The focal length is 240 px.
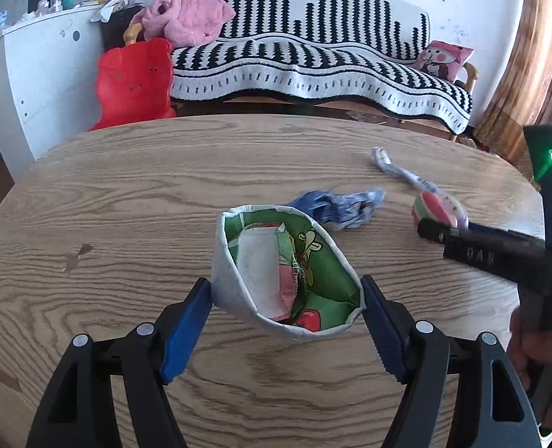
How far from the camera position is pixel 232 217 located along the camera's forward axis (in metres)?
0.135

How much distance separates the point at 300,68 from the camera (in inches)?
30.05

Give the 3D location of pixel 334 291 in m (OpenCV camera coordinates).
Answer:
(0.028, 0.033, 0.113)

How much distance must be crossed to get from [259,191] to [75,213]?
0.743 feet

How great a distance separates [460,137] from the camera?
1546mm

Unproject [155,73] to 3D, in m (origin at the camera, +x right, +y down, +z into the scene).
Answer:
(-0.458, -0.565, 0.705)

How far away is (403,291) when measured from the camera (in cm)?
18.5

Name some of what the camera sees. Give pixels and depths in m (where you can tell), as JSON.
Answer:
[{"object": "striped sofa", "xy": [321, 59], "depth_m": 0.774}, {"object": "white cabinet", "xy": [43, 63]}, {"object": "oval wooden table", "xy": [123, 198], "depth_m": 0.238}, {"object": "red plastic seat", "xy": [134, 79], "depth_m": 0.699}, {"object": "toy", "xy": [436, 209], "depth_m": 0.189}, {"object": "small fabric bin", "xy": [232, 289], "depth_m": 0.100}]

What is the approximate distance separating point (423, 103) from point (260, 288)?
3.656 ft

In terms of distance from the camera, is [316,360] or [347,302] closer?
[347,302]

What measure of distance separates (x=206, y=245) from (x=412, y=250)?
0.648 feet

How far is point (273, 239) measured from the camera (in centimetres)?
13.3

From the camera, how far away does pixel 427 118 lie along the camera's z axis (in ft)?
2.875

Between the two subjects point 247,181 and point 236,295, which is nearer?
point 236,295

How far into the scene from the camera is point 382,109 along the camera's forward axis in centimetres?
85.6

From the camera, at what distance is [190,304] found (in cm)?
8.9

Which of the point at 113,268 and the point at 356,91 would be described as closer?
the point at 113,268

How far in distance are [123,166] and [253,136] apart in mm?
190
